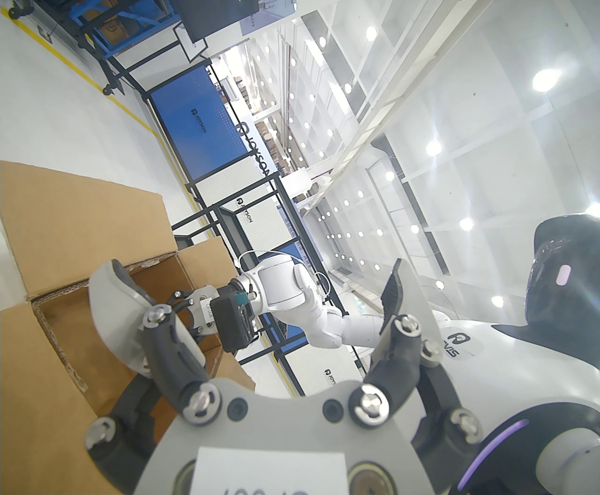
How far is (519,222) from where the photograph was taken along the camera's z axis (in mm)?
4228

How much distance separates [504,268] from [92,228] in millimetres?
6781

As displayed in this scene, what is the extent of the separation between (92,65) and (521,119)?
6.565 metres

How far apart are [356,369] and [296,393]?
3.090 feet

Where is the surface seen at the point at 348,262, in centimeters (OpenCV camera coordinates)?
(211.0, 38.4, 765.9)

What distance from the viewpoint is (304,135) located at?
6.846 metres

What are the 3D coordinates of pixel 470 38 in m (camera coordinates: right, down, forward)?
(3.452, -3.996, 3.742)

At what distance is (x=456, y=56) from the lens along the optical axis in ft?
13.303

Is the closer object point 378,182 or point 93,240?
point 93,240

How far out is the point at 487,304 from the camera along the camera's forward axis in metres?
5.407

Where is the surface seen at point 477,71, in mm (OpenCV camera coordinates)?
(3640, -3451, 3904)

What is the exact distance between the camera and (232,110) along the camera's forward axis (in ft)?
10.178

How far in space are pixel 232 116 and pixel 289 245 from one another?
2216 millimetres

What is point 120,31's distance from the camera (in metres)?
2.115

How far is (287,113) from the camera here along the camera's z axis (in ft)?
21.386

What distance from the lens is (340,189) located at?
7291 millimetres

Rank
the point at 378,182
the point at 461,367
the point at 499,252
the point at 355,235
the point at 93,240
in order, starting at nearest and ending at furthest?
the point at 93,240, the point at 461,367, the point at 499,252, the point at 378,182, the point at 355,235

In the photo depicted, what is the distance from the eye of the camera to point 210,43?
2696mm

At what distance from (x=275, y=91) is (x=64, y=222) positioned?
742.1 centimetres

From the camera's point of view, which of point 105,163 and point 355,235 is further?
point 355,235

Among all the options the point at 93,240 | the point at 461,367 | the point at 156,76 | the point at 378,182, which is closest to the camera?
the point at 93,240

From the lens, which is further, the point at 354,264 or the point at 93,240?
the point at 354,264

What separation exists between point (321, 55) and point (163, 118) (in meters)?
4.471
